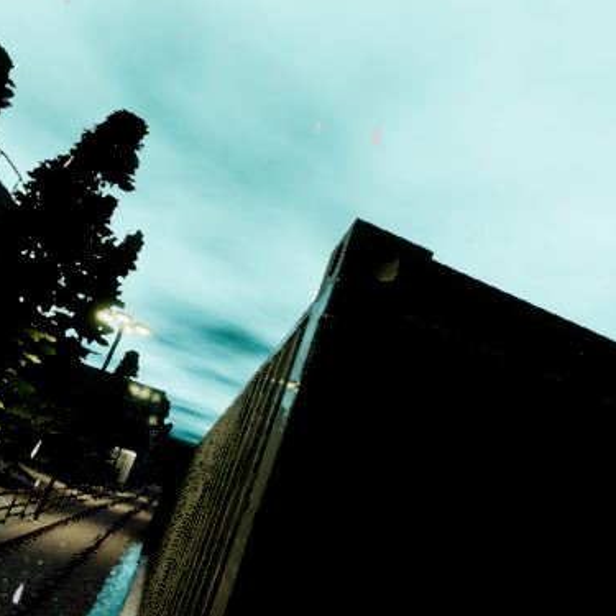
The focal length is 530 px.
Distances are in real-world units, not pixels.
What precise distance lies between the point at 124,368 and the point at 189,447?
44199mm

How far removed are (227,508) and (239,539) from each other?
34.0 inches

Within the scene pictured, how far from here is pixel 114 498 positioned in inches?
2069

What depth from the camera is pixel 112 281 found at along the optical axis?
110 ft

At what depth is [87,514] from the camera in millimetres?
30710

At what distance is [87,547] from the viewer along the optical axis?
790 inches

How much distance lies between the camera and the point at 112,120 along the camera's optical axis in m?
26.3

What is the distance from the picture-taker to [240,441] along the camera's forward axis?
255 centimetres

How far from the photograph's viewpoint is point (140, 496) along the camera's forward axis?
70332 millimetres

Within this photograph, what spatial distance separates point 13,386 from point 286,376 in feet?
84.2

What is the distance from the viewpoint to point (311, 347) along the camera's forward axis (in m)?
1.27

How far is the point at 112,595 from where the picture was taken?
14.3 meters

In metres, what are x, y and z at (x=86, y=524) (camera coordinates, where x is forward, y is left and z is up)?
(26.65, 11.47, -11.26)

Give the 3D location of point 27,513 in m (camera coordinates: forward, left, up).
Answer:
(23.50, 12.70, -9.34)

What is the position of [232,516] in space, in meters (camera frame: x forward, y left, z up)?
(1.90, 0.29, -0.78)
